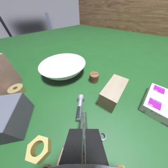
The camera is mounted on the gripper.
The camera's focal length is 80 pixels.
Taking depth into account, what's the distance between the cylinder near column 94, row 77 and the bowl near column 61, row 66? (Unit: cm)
16
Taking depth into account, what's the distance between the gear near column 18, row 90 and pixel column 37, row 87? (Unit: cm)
4
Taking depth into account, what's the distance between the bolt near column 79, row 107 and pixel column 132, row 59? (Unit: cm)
33
